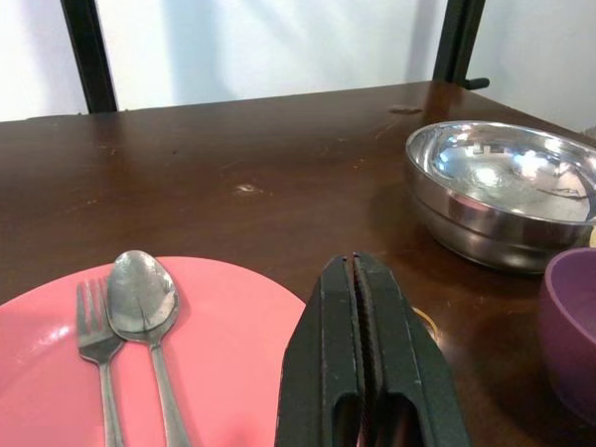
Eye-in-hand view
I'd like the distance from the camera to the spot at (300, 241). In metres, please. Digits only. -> 0.319
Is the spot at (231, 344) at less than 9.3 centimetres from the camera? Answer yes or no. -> no
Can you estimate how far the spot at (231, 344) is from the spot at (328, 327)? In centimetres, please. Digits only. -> 15.8
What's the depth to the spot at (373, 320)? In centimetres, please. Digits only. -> 7.7
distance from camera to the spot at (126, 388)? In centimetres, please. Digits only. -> 20.0
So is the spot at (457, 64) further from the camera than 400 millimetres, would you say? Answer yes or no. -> yes
